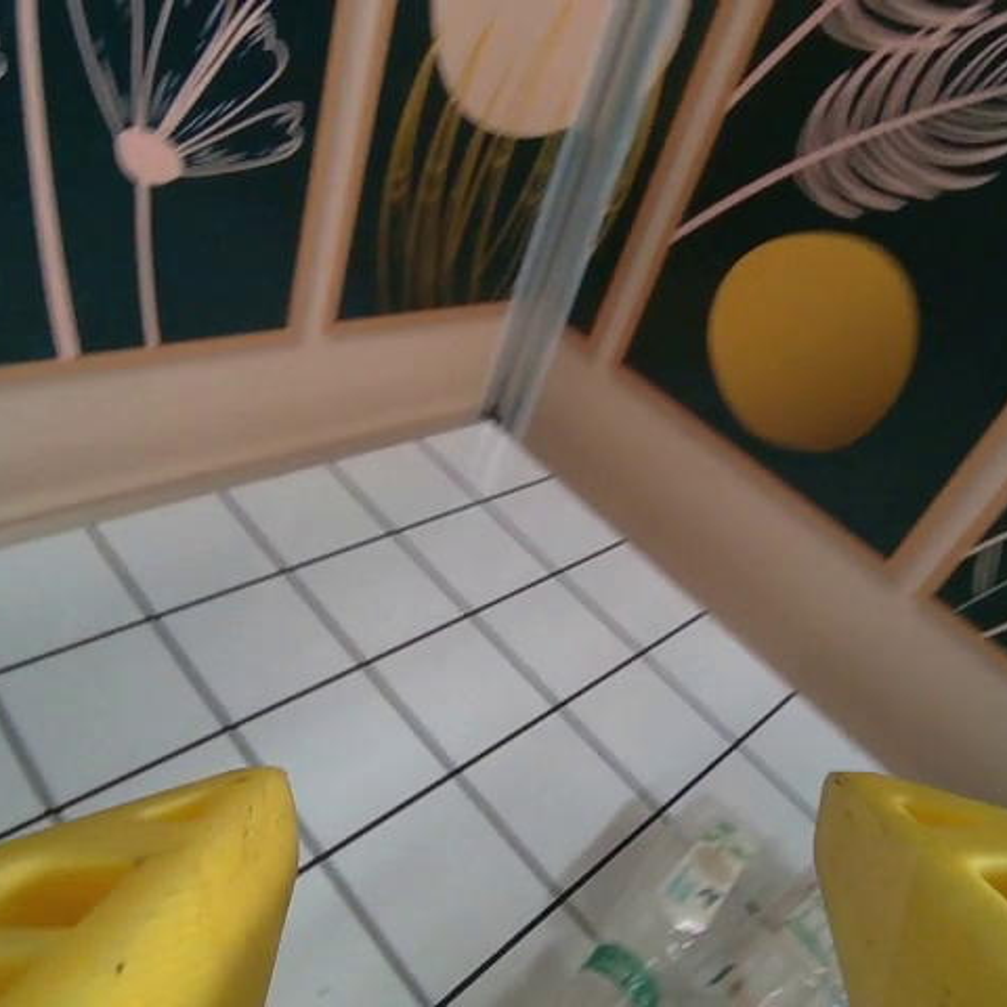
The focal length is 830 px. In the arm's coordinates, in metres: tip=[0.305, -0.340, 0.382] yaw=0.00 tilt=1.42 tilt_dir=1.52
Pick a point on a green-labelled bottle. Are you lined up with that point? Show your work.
Green-labelled bottle: pixel (695, 934)
Where the gripper would land if lowered straight down: below the image
Error right in the image ≈ 0.185 m
Error up in the image ≈ 0.165 m
Image right, in the arm's axes = (cos(yaw), sin(yaw)) = (cos(0.00), sin(0.00)) = (1.000, 0.000)
Image up, in the arm's axes = (-sin(yaw), cos(yaw)) = (0.000, 1.000)
Move = error right × image right + error up × image up = 0.185 × (1.000, 0.000) + 0.165 × (0.000, 1.000) = (0.185, 0.165) m
New position = tip + move = (0.305, -0.340) + (0.185, 0.165) = (0.490, -0.175) m
Distance to move = √(0.185² + 0.165²) = 0.248 m
Lined up (within 0.02 m)? 0.248 ≥ 0.02, so no
